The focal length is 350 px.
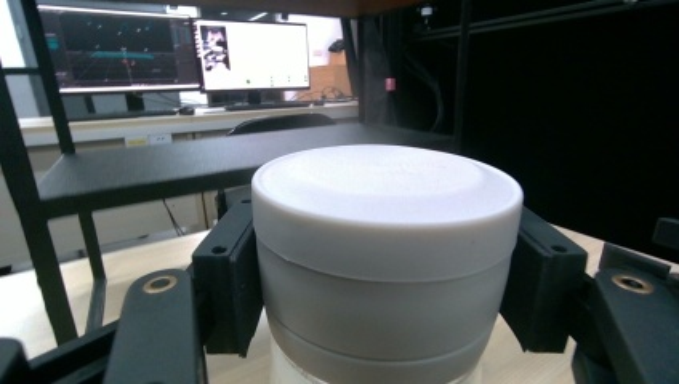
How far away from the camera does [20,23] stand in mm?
2519

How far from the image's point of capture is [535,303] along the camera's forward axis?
2.73 inches

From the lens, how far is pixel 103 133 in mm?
1279

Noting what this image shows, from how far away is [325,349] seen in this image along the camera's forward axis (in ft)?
0.212

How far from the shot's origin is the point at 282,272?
0.066 meters

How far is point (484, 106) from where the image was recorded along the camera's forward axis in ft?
4.690

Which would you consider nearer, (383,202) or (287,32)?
(383,202)

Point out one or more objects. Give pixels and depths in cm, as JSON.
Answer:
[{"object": "white-lidded jar", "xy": [386, 264], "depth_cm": 5.5}]

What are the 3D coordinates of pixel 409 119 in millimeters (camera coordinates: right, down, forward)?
(333, -351, 1661)

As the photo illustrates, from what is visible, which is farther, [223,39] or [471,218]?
[223,39]

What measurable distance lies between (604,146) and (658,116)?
15.1 cm

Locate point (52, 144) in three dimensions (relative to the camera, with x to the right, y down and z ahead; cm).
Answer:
(-100.3, -16.8, 120.7)

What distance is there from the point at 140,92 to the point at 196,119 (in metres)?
0.385

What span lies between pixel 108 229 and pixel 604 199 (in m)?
1.765

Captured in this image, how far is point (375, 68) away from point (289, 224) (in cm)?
162.0

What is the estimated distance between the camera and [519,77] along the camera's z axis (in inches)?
49.11

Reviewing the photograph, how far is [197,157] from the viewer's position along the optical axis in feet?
1.099

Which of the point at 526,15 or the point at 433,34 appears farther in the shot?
the point at 433,34
